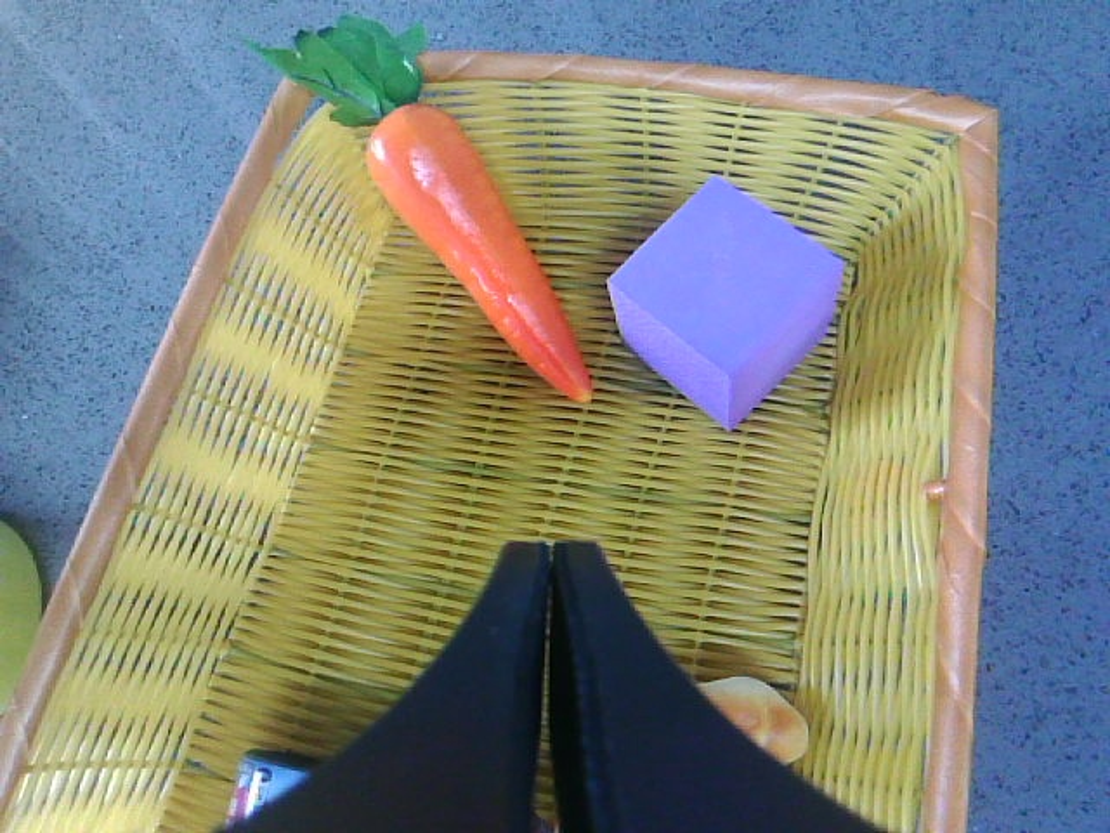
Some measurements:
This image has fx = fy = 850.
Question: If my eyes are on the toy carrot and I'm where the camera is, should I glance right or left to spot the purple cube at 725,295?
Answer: right

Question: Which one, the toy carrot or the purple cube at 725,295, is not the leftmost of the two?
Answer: the purple cube

